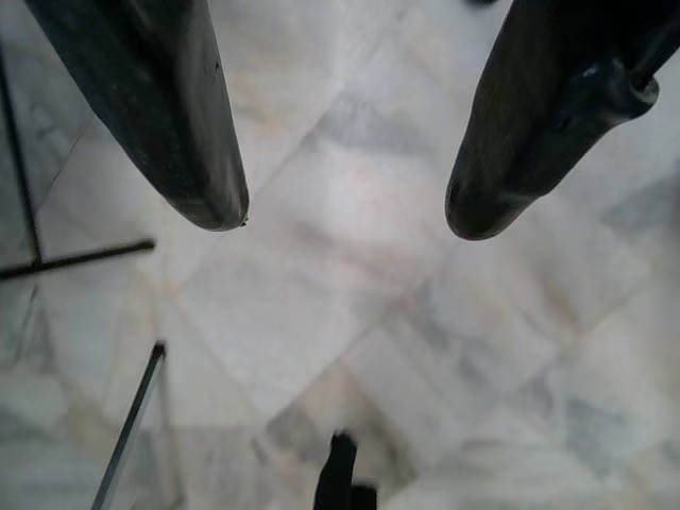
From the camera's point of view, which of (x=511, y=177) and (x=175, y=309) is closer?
(x=511, y=177)

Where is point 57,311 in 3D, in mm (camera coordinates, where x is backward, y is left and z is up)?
(-852, 577, -102)

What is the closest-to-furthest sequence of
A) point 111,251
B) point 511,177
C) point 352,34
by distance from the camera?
point 511,177
point 352,34
point 111,251

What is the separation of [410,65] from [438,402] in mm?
596

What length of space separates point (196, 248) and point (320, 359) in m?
0.31

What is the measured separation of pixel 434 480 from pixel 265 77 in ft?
2.73

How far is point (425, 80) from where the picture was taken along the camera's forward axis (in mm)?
647

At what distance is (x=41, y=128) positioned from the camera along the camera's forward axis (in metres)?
0.81

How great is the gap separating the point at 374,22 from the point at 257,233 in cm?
38.7

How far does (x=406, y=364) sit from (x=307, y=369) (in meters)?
0.19

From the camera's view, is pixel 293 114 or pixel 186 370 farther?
pixel 186 370

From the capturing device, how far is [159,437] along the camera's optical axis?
912 mm

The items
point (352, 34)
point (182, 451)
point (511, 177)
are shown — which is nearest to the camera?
point (511, 177)

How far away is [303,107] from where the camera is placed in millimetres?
681

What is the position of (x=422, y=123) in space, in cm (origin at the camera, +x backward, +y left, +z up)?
(-66.5, -12.9, 21.8)

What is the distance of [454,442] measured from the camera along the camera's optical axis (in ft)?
2.72

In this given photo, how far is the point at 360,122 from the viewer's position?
2.216 ft

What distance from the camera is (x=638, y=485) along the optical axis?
81.4cm

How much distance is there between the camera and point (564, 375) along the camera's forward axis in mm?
756

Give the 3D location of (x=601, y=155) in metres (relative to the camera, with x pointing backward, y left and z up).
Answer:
(-0.649, -0.405, 0.165)

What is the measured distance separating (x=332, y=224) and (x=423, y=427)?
439 millimetres

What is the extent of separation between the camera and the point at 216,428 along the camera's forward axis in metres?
0.89

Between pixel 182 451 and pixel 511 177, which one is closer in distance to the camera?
pixel 511 177
